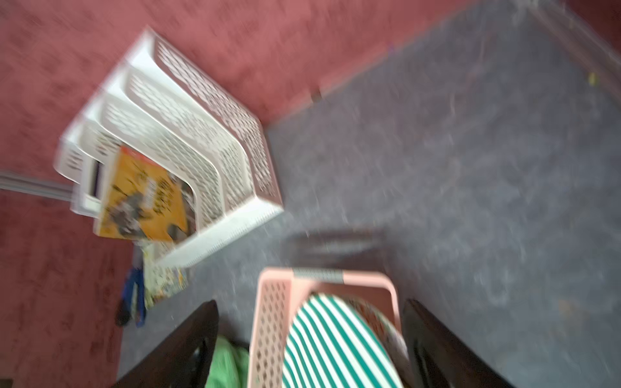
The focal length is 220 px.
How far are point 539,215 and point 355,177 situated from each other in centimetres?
25.1

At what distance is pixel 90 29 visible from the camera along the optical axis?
34.8 centimetres

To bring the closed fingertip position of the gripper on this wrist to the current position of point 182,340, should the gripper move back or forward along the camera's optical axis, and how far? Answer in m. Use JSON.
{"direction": "back", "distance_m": 0.023}

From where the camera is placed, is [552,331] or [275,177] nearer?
[552,331]

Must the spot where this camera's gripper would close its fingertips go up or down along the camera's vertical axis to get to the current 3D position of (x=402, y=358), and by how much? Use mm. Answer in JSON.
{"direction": "down", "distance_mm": 115}

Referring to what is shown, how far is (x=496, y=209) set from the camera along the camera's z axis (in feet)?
0.98

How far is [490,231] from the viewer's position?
0.30m

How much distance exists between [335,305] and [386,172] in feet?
0.73

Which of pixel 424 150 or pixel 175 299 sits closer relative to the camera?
pixel 424 150

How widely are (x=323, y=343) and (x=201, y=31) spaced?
509 millimetres

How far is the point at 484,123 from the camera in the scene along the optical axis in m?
0.33

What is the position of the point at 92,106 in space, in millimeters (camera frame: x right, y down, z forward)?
(-431, -157, 436)

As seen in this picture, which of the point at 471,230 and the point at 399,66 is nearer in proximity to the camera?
the point at 471,230

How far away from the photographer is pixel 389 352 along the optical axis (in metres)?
0.24

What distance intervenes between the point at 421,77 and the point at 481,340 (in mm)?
393

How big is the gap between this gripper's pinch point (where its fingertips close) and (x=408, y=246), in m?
0.29

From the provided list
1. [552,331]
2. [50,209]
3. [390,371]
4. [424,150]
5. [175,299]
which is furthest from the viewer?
[50,209]

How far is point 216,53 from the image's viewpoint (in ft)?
1.37

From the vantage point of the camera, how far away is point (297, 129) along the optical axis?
51.8cm

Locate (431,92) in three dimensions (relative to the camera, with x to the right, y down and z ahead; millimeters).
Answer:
(222, -162, 386)

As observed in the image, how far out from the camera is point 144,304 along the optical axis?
2.045 feet

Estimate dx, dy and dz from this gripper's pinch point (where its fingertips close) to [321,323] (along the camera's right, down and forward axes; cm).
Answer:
(2.1, 12.8, 21.8)

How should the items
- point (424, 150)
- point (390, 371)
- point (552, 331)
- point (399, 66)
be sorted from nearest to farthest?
1. point (390, 371)
2. point (552, 331)
3. point (424, 150)
4. point (399, 66)

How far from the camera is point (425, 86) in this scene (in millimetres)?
395

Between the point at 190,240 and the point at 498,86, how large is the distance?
61.2cm

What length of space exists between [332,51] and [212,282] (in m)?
0.56

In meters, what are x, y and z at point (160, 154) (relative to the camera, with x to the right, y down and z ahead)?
(-0.309, -0.070, 0.459)
